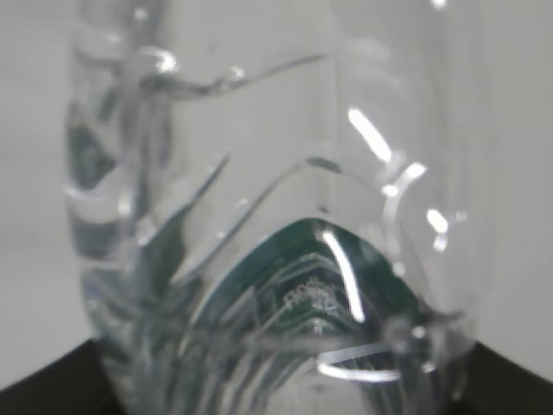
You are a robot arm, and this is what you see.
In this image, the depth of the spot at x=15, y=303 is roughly 23.3 cm.
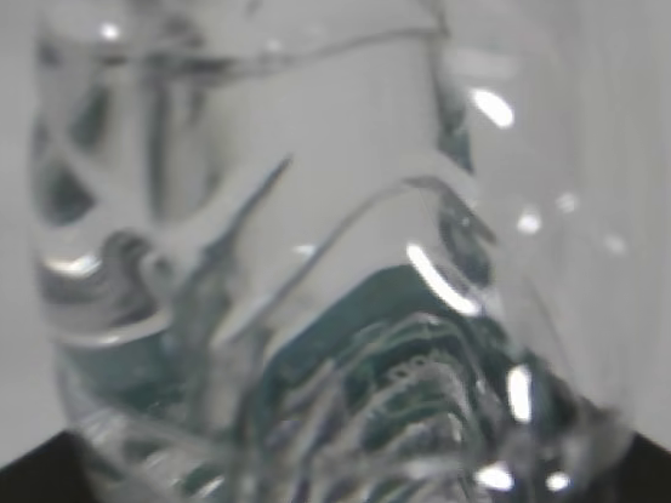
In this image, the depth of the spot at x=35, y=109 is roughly 30.8 cm.
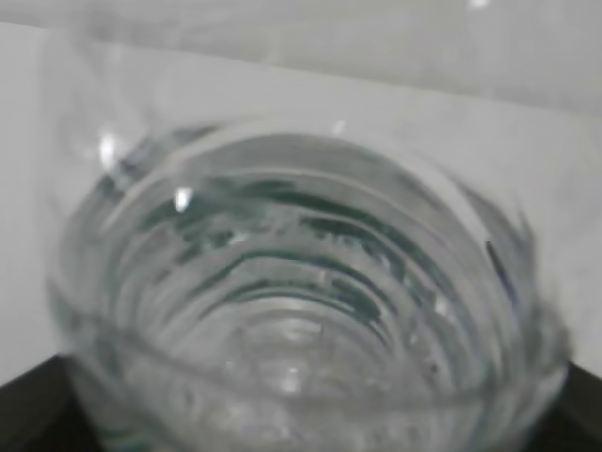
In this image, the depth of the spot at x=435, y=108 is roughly 31.5 cm.
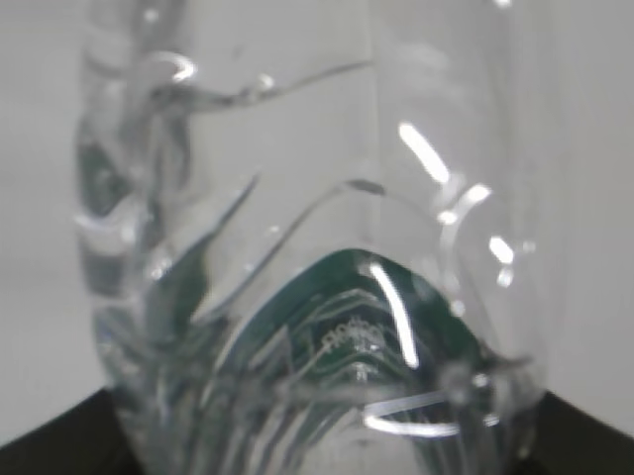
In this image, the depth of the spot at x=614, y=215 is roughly 28.8 cm.
